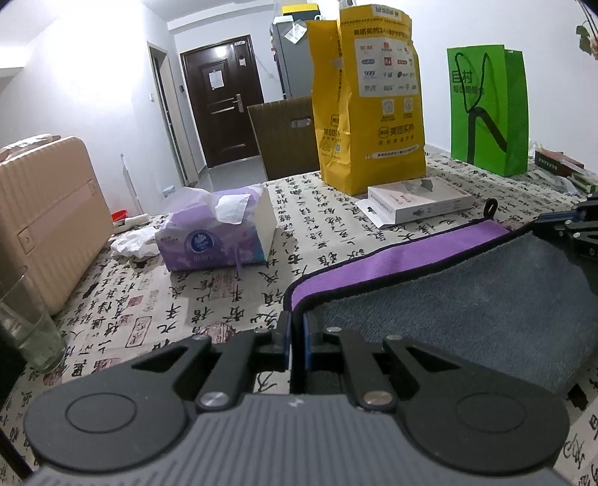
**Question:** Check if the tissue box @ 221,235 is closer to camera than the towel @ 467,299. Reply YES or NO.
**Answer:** NO

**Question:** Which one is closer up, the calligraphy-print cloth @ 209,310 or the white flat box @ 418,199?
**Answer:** The calligraphy-print cloth

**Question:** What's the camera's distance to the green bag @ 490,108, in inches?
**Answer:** 15.9 in

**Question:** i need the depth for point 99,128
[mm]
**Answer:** 1993 mm

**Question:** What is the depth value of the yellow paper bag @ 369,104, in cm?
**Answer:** 36.2 cm

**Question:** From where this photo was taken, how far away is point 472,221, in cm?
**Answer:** 30.9 cm

